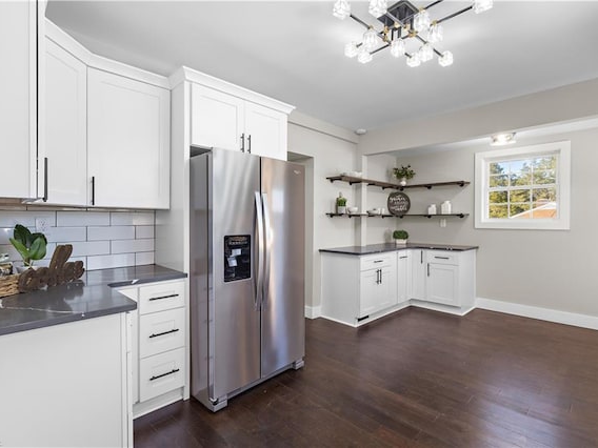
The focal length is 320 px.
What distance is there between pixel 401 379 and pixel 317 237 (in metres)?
2.06

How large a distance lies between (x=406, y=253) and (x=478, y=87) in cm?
236

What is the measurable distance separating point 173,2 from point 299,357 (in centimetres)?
268

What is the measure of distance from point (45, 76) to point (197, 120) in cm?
87

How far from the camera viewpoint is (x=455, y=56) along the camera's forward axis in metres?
2.48

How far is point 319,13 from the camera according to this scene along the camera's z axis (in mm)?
1979

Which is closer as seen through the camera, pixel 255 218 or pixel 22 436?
pixel 22 436

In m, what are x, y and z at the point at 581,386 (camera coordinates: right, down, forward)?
(2.17, 1.25, 2.45)

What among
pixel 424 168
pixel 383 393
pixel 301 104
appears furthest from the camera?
pixel 424 168

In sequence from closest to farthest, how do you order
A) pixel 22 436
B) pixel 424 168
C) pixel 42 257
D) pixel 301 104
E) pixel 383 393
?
1. pixel 22 436
2. pixel 42 257
3. pixel 383 393
4. pixel 301 104
5. pixel 424 168

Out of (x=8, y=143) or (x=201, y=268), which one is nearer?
(x=8, y=143)

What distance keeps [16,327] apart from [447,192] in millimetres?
5135

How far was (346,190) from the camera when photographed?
4655 millimetres

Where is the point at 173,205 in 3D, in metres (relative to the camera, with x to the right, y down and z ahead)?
(-0.96, -0.14, 2.45)

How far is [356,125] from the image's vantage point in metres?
4.31

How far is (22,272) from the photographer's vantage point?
5.64ft

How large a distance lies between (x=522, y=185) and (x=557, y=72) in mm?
2032

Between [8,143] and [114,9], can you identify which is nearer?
[8,143]

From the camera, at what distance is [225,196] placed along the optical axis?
2201 millimetres

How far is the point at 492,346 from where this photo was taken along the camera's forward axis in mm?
3228

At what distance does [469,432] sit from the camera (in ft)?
6.31

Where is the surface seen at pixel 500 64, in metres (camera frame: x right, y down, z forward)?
(1.64, -1.29, 2.59)

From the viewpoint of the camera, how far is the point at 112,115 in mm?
2211
